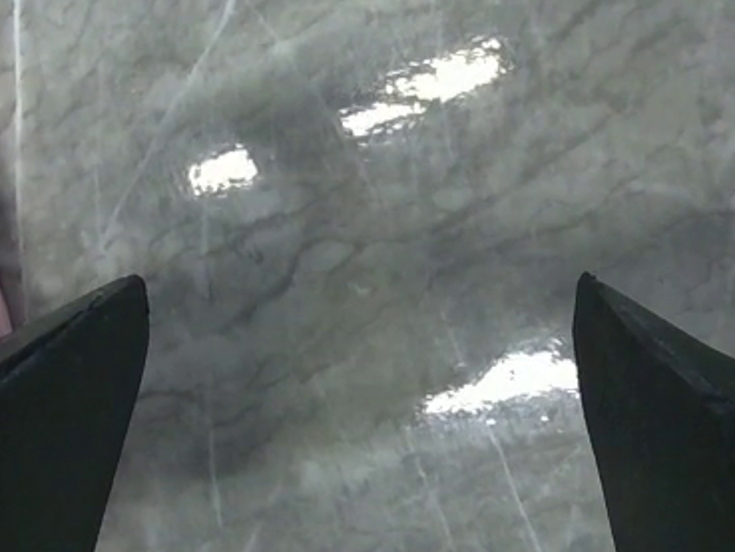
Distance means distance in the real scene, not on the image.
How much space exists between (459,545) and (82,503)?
0.116m

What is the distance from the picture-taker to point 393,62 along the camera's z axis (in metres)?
0.189

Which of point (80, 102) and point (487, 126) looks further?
point (80, 102)

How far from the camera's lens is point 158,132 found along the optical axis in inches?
8.86

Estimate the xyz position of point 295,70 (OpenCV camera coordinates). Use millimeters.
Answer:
(-19, -54, 201)

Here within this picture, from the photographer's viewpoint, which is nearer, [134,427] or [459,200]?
[459,200]

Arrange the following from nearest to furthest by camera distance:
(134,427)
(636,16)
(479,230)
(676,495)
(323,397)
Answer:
(676,495) → (636,16) → (479,230) → (323,397) → (134,427)

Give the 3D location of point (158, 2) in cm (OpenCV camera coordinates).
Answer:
(-5.9, -7.7, 21.6)

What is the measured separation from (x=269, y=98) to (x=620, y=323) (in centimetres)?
12.1

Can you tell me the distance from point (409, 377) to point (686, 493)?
4.50 inches

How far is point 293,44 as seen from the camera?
20.0 centimetres

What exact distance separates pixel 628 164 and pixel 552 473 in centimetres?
7.8

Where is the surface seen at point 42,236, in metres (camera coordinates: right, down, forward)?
(-0.105, -0.013, 0.254)

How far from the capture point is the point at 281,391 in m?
0.225

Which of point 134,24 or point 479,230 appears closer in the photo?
point 479,230

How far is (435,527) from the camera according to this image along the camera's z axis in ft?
0.697

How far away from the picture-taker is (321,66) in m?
0.198

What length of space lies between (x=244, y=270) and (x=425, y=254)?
0.182ft

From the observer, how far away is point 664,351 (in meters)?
0.105

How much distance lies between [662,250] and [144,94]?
14.8 cm

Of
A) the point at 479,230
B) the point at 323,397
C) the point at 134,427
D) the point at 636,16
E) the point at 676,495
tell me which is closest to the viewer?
the point at 676,495

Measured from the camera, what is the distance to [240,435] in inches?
9.25

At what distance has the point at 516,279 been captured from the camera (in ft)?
0.616
